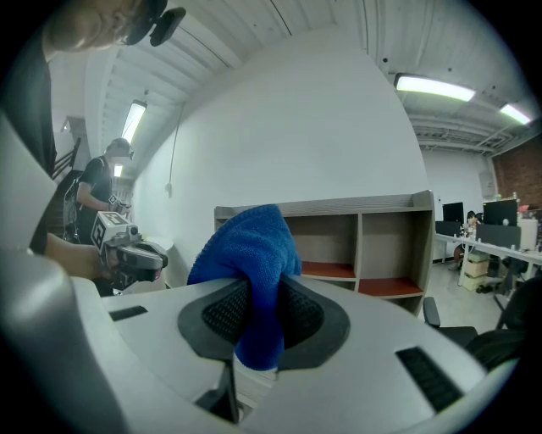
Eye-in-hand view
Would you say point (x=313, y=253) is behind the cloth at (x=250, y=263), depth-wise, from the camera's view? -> yes
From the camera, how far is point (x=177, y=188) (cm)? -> approximately 114.2 cm
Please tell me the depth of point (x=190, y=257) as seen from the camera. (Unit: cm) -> approximately 101.2 cm
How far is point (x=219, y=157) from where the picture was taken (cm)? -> approximately 82.4 cm
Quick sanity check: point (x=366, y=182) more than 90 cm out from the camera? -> no
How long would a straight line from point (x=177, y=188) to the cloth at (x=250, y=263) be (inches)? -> approximately 57.0 in
